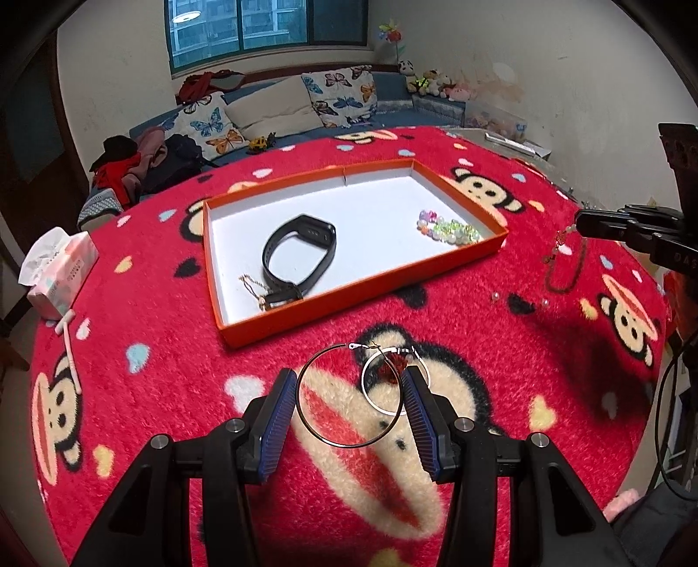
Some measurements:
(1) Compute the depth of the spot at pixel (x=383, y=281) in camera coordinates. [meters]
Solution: 0.209 metres
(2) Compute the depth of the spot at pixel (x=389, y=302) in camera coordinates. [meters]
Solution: 0.223 metres
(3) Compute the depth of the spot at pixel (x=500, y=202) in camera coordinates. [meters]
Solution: 0.346 metres
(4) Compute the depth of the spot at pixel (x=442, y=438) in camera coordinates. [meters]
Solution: 0.072 metres
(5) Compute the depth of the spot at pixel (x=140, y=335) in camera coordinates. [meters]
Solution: 0.195 metres
